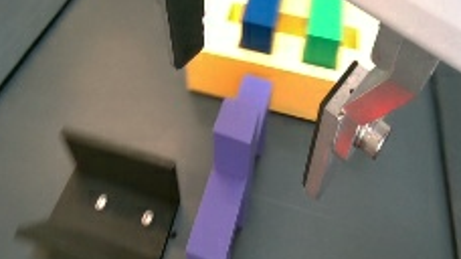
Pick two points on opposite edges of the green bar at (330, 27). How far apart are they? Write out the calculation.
Actual size ~ 3.4 cm
Edge pixels: (310, 24), (342, 29)
Size in the image = sqrt((342 - 310)**2 + (29 - 24)**2) = 32 px
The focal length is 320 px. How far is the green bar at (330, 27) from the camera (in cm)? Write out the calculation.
Depth = focal length * actual size / size in the image = 320 * 3.4 / 32 = 34.0 cm
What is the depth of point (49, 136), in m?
0.37
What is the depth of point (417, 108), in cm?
39.5
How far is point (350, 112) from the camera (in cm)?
11.3
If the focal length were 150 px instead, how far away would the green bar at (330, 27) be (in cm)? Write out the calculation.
Depth = focal length * actual size / size in the image = 150 * 3.4 / 32 = 15.9 cm
